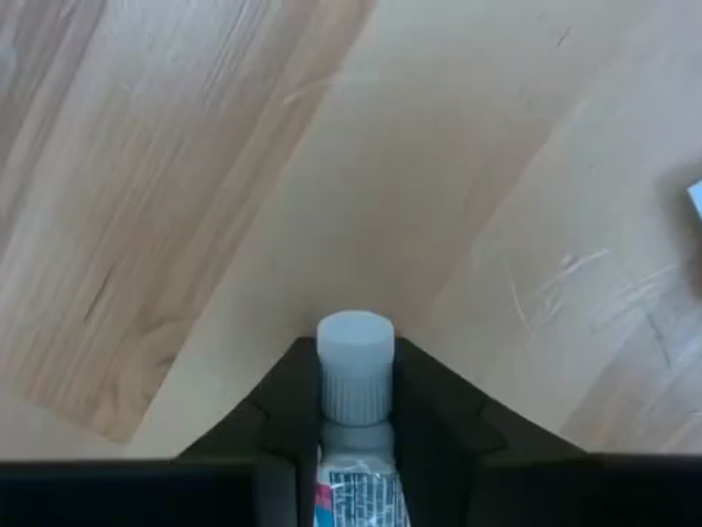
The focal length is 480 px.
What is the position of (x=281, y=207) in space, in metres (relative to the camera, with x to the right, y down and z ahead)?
(-0.015, -0.012, 0.103)

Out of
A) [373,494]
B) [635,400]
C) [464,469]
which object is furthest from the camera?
[635,400]

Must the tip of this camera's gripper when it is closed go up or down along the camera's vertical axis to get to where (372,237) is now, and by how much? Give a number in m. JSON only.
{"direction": "up", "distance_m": 0.026}

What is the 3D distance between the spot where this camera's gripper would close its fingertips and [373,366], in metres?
0.022

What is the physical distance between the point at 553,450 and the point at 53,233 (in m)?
0.103

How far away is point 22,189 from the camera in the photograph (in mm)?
95

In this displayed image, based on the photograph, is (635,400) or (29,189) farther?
(635,400)

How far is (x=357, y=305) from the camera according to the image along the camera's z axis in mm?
112

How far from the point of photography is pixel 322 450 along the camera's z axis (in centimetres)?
8.7

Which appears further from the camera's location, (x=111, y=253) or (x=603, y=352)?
(x=603, y=352)

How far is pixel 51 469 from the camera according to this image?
0.033 meters

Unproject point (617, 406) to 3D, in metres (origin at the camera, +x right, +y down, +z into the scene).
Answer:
(0.070, 0.037, 0.129)

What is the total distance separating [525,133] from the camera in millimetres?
105

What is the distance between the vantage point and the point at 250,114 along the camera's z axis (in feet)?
0.317

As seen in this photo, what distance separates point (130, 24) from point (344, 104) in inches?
1.76

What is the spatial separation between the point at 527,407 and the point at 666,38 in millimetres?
89

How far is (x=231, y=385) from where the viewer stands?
11.4 cm

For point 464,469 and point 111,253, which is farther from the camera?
point 111,253

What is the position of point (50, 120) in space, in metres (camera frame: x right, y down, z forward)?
(-0.062, -0.029, 0.092)

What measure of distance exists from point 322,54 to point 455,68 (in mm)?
27

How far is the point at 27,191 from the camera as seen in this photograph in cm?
9.5

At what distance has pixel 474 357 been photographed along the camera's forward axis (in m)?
0.120

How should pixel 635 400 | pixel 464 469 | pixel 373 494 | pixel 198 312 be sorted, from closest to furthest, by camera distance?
pixel 464 469 < pixel 373 494 < pixel 198 312 < pixel 635 400

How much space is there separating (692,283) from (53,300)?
0.497 ft

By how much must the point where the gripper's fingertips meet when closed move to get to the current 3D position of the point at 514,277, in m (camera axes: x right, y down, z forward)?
(0.037, -0.017, 0.005)

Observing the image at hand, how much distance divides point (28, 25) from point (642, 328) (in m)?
0.152

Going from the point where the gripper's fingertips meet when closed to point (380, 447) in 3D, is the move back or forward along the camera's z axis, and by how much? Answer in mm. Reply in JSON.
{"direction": "back", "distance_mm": 22}
